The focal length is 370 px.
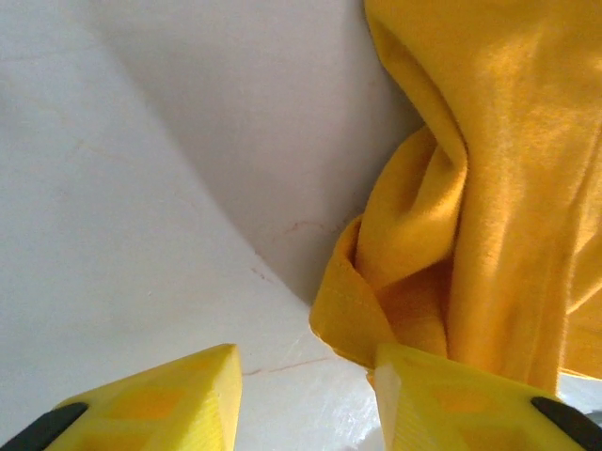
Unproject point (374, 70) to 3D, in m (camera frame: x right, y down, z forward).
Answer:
(0.020, -0.042, 0.100)

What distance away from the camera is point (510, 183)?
0.296 feet

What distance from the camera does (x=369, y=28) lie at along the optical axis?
0.313 feet

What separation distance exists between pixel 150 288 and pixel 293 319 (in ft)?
0.145

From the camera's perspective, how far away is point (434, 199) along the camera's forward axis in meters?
0.085

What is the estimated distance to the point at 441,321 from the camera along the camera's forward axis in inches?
4.05

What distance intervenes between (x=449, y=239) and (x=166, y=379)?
71 mm

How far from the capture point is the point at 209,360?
0.081 m

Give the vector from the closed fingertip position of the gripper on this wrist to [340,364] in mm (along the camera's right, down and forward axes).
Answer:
(12, 14, 37)

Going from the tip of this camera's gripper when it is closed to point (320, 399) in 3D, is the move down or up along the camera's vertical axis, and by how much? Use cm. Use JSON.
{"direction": "down", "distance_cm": 2.8}

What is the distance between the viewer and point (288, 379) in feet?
0.409

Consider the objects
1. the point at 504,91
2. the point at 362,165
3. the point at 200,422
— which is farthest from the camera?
the point at 362,165

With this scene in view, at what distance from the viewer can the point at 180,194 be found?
9.3cm

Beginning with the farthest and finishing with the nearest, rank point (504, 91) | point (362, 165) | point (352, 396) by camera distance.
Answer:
point (352, 396) → point (362, 165) → point (504, 91)

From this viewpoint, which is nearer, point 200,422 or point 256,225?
point 200,422

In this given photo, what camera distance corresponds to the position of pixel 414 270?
0.095 metres

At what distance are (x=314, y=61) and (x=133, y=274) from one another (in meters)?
0.072

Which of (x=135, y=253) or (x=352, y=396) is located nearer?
(x=135, y=253)

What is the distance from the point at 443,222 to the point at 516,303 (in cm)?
4.1

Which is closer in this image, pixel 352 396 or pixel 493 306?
pixel 493 306

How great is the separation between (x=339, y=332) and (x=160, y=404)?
0.150 ft

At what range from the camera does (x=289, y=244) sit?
0.108m

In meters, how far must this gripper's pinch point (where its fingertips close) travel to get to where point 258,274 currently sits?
0.029

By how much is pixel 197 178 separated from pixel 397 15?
0.062m

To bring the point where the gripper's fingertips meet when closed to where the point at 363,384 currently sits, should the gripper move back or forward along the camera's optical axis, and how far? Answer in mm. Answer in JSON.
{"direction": "forward", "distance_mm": 44}

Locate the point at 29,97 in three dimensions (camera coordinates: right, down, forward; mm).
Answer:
(-57, -27, 76)

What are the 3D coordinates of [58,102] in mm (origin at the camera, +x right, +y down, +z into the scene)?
(-52, -26, 78)
